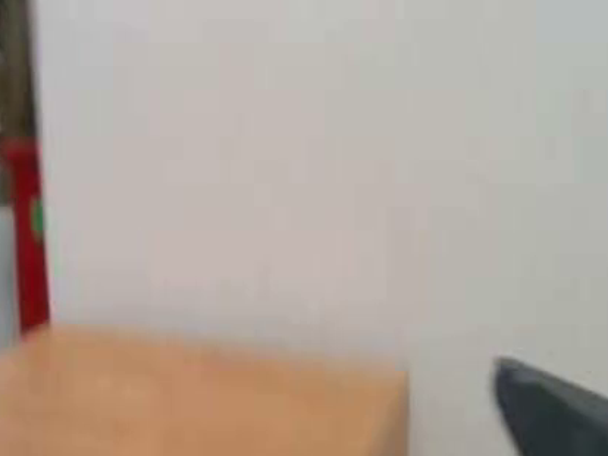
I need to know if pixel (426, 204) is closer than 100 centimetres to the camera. Yes.
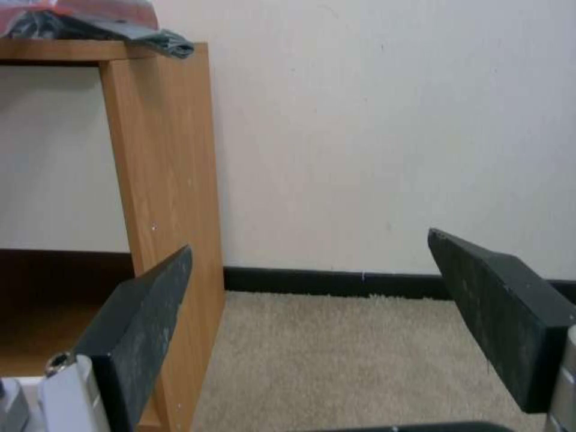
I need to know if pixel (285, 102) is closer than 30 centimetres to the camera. No.
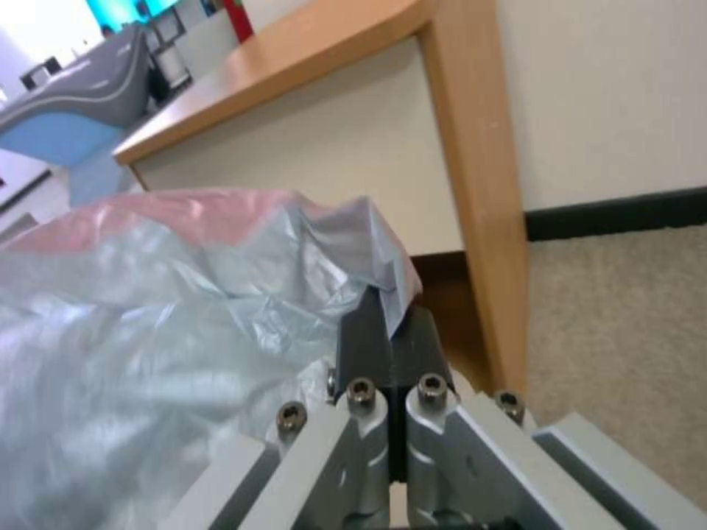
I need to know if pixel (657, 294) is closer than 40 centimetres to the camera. No.
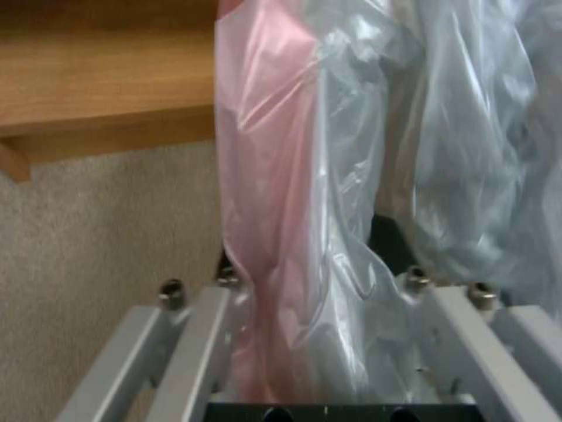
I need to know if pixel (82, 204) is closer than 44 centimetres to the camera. Yes.
